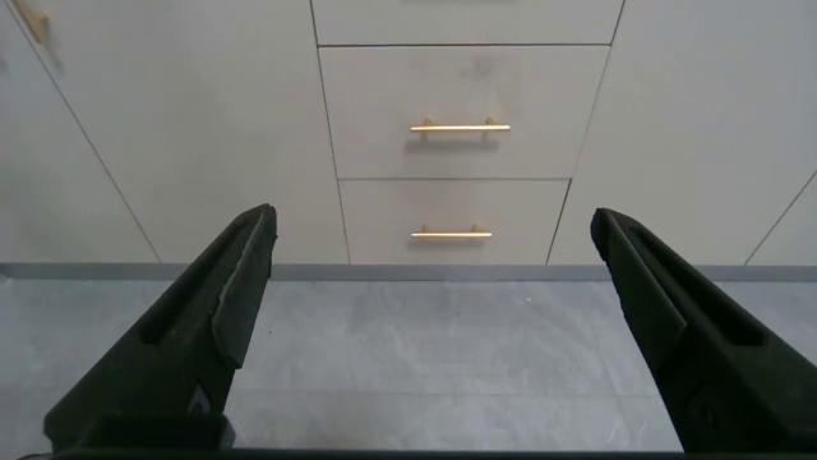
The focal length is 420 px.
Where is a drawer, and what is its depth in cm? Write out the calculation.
Location: (512, 208)
Edge pixels: (346, 222), (557, 222)
Span in the image = 557 - 346 = 211 px
Physical span ≈ 38.2 cm
Distance from the camera = focal length * physical span / span in the image = 420 * 38.2 / 211 = 76.0 cm
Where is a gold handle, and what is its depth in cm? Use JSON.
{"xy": [35, 27], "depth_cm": 54.1}
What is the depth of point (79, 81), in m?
0.60
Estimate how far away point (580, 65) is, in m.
0.57
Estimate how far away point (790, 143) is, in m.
0.66
